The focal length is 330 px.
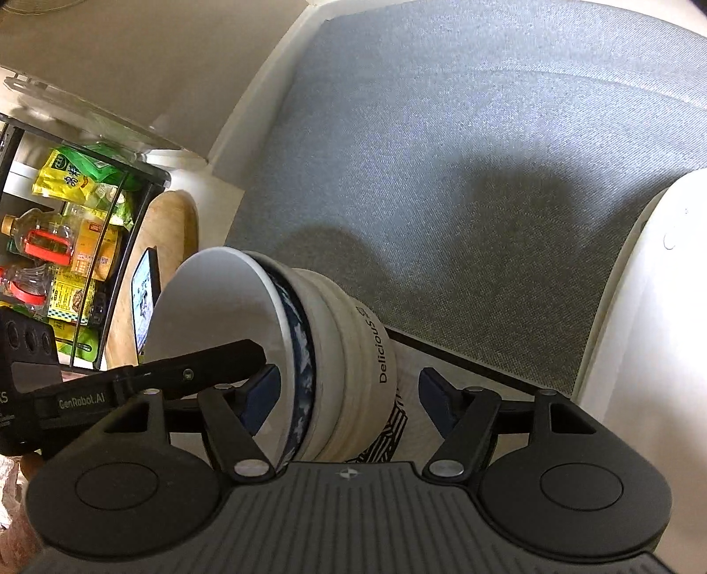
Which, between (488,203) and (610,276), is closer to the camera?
(610,276)

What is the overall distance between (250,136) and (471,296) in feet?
0.796

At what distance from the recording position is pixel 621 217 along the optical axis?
4.97 inches

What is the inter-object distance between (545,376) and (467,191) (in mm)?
111

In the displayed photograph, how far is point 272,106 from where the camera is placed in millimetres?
270

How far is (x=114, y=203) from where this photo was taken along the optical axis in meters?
0.419

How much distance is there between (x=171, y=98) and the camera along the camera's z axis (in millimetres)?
217

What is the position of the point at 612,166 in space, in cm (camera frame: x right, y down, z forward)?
(14.0, -7.3, 13.1)

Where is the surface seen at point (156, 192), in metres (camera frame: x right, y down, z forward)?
(-0.339, -0.181, 0.468)

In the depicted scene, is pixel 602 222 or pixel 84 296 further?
pixel 84 296

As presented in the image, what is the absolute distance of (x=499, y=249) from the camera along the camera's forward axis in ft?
0.538

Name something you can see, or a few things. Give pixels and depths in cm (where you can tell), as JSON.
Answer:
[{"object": "wire rack", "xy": [66, 247]}, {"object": "white plate", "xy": [655, 287]}, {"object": "grey mat", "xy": [463, 132], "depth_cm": 18.7}, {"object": "phone", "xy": [143, 295], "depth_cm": 35.6}]

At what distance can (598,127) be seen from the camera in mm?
136

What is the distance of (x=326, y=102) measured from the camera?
0.260 meters

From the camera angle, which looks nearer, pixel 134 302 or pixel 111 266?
pixel 134 302

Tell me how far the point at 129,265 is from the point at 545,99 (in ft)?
1.959

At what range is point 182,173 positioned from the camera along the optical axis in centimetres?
40.3

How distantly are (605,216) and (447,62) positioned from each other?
164 millimetres
